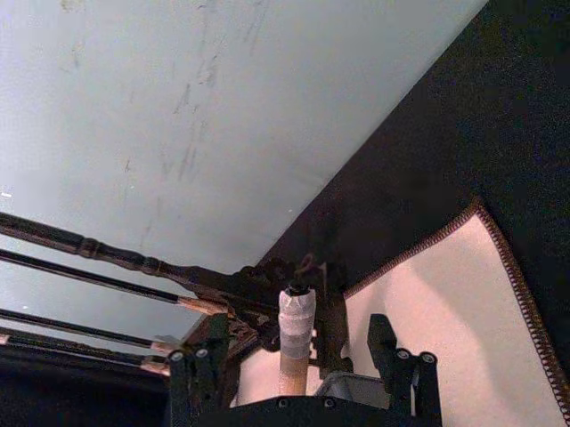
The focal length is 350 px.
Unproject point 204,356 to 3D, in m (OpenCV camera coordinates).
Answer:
(-0.031, 0.055, 0.136)

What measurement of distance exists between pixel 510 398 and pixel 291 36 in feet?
0.92

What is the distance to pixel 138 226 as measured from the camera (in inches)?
20.11

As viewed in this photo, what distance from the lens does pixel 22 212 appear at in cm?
49.2

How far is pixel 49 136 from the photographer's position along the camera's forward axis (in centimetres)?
38.1

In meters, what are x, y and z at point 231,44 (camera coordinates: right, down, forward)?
(-0.044, -0.144, 0.294)

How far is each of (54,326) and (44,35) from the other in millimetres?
253

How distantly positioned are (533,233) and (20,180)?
20.84 inches

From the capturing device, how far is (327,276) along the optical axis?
30.7cm

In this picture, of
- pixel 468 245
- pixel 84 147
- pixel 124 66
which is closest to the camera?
pixel 468 245

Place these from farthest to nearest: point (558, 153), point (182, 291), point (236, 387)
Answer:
point (182, 291) > point (236, 387) > point (558, 153)

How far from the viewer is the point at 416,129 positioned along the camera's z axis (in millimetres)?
286

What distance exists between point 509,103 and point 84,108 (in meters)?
0.37

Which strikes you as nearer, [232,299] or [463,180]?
[463,180]

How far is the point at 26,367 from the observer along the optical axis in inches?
36.33

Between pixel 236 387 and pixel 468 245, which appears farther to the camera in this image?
pixel 236 387

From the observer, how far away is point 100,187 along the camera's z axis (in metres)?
0.44

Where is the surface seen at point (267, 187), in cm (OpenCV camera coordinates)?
(-1.9, -3.3, 43.3)

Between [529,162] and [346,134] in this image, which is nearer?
[529,162]

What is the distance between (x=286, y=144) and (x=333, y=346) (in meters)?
0.21

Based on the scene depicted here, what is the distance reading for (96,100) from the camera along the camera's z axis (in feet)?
1.12

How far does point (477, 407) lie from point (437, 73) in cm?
23.9

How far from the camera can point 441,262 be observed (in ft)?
0.72
